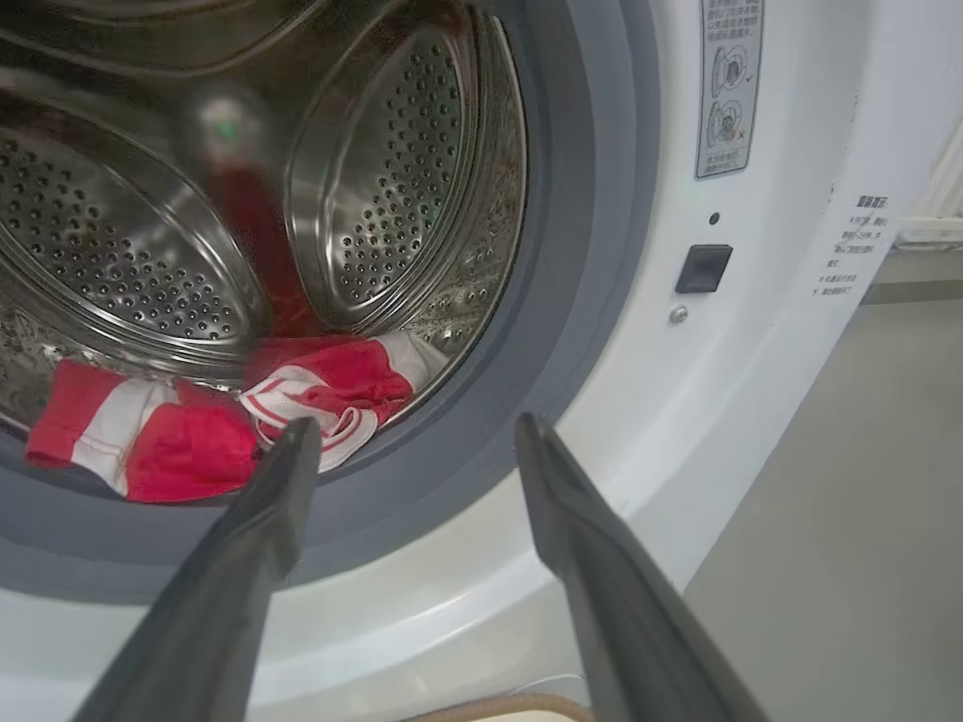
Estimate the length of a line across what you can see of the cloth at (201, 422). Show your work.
True size ≈ 19.6 cm
Edges: (28, 440), (407, 402)
Size in the image = √((407 − 28)² + (440 − 402)²) = 381 px
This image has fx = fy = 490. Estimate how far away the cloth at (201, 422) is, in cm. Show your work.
Depth = focal length × true size ÷ size in the image = 490 × 19.6 ÷ 381 = 25.2 cm
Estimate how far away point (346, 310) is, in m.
0.532
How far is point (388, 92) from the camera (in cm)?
41.8
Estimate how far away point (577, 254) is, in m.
0.200
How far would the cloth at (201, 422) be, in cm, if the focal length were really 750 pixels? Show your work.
Depth = focal length × true size ÷ size in the image = 750 × 19.6 ÷ 381 = 38.6 cm
